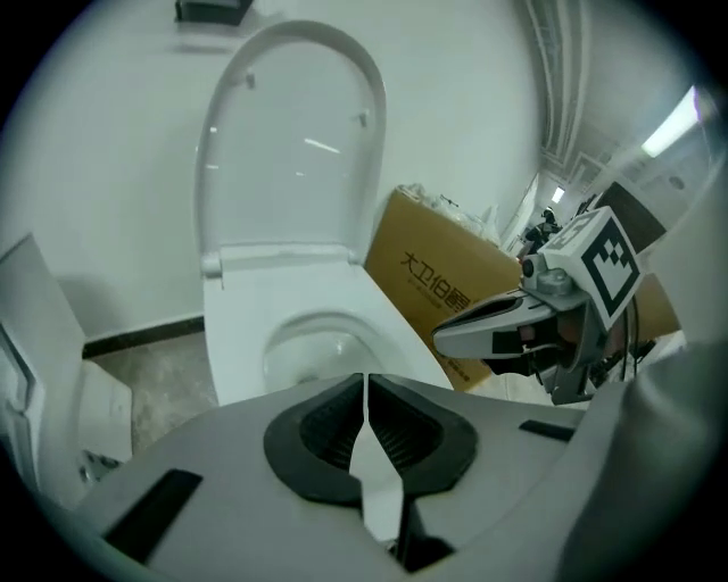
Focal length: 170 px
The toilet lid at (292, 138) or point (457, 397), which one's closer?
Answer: point (457, 397)
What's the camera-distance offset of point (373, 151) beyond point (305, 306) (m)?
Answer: 0.050 meters
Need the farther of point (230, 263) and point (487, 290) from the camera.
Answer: point (487, 290)
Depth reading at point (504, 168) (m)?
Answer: 1.235 meters
